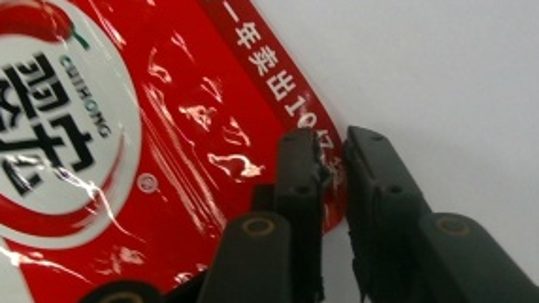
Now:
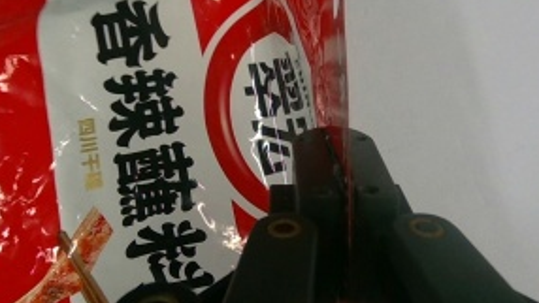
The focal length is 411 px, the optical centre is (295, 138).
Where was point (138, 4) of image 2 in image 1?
out of view
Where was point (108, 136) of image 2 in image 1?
out of view
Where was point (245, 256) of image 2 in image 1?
on the gripper
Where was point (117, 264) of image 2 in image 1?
out of view
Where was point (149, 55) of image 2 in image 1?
out of view
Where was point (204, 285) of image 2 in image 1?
out of view
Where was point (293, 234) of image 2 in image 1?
on the gripper
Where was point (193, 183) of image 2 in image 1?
out of view
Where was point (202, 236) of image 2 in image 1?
out of view
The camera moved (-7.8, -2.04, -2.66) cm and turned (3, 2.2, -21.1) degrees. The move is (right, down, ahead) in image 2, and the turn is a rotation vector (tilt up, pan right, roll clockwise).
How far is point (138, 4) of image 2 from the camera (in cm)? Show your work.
Match in image 1: out of view, so can't triangulate
Depth by eye ≈ 15.8 cm
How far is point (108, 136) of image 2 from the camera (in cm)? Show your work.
Match in image 1: out of view, so can't triangulate
Depth by eye ≈ 14.7 cm
